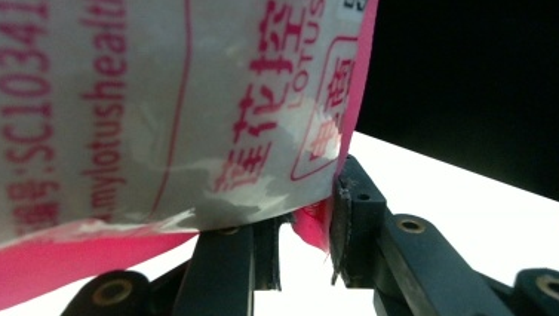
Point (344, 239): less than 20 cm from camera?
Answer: Yep.
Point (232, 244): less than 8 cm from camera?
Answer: Yep.
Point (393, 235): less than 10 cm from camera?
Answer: Yep.
